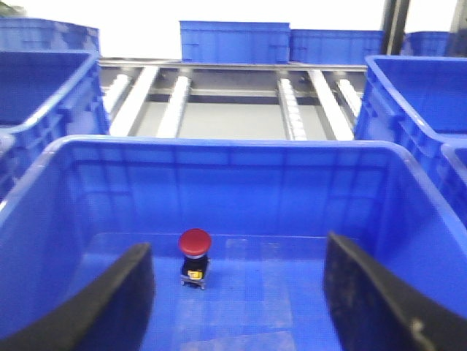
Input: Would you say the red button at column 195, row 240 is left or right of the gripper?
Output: Left
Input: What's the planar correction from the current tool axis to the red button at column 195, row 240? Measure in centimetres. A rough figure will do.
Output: Left by 5 centimeters; down by 16 centimeters
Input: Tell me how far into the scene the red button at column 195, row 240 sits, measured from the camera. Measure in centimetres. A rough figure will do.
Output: 43 centimeters
